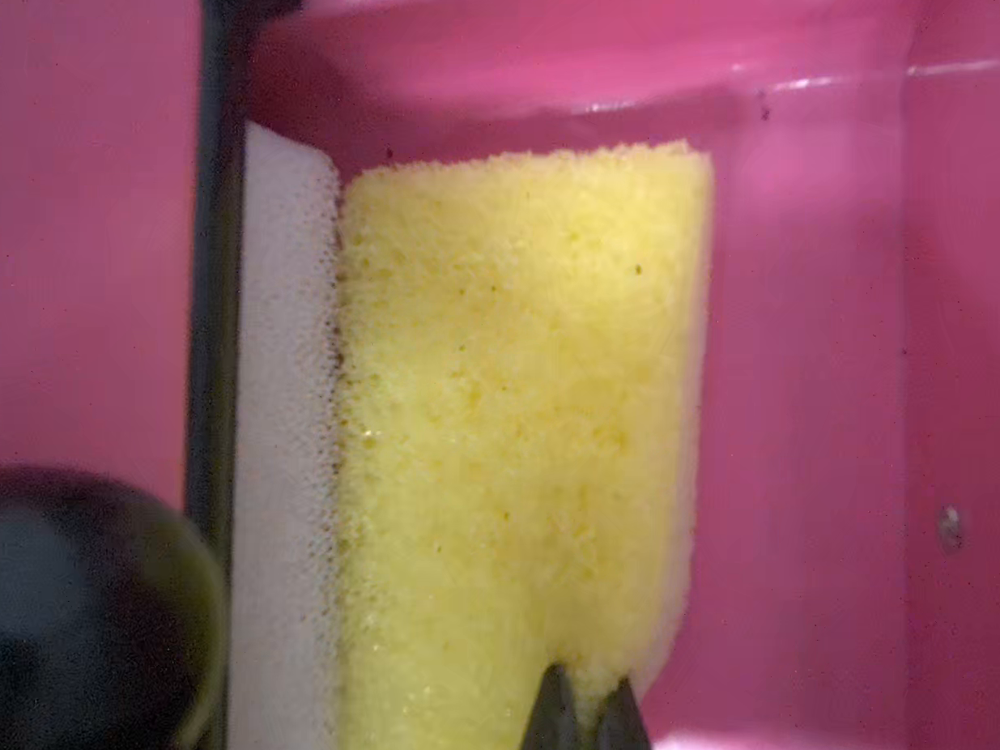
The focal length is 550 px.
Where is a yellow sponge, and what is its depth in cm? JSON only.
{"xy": [519, 266], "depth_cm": 10.6}
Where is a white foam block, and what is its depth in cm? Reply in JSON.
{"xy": [282, 550], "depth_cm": 9.6}
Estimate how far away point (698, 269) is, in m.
0.10
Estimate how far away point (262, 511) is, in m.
0.09
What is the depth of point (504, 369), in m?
0.11
